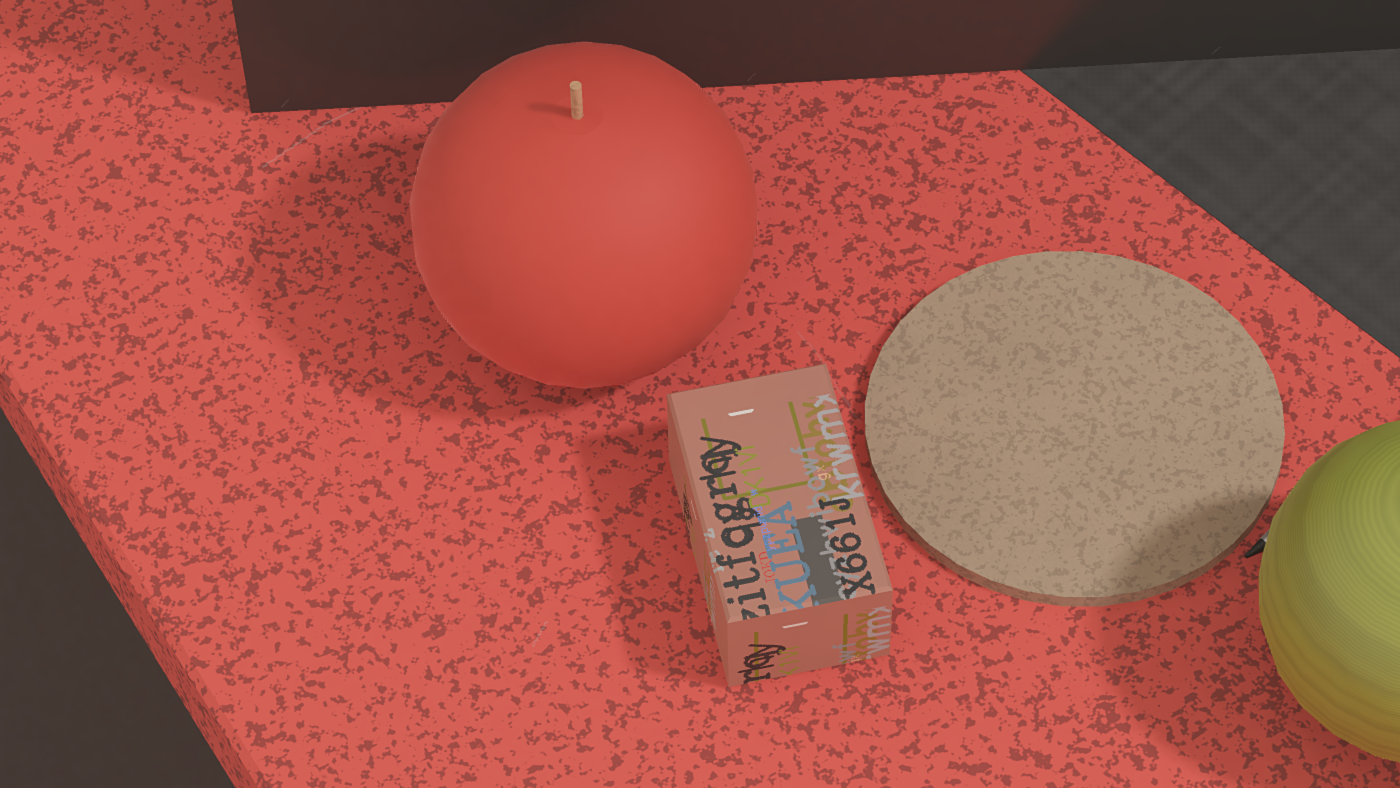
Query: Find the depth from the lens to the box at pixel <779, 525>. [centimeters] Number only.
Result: 85.3
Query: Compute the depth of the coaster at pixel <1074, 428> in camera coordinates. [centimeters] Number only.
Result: 89.5
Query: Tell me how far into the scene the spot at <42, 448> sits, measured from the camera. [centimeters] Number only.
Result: 91.1
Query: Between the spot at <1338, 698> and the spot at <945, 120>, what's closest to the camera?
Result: spot at <1338, 698>
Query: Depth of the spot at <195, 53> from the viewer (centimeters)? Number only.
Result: 96.6
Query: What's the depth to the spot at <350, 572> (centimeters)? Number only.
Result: 88.1
